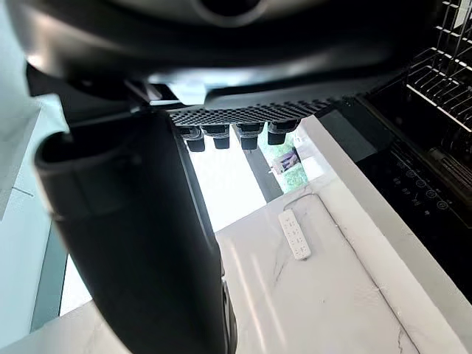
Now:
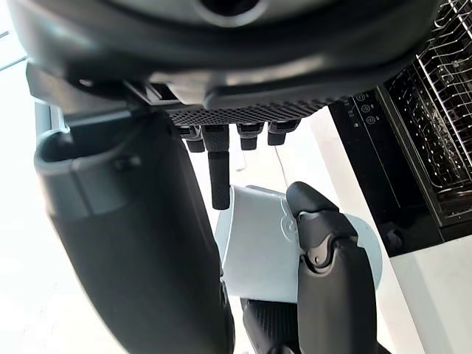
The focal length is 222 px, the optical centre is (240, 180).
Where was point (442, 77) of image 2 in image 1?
out of view
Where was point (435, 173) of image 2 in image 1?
out of view
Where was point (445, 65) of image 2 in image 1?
out of view
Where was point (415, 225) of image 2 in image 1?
out of view
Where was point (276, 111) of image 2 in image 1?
on the gripper
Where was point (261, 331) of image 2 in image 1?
out of view
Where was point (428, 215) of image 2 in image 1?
out of view
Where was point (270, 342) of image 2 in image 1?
out of view
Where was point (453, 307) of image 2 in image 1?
out of view
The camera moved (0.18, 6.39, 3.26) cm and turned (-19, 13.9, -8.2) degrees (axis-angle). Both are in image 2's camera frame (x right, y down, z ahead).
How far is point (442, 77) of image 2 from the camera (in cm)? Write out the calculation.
Same point in image 1: out of view, so can't triangulate
Depth ≈ 43.5 cm
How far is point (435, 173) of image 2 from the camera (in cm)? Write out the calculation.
Same point in image 1: out of view, so can't triangulate
Depth ≈ 40.0 cm
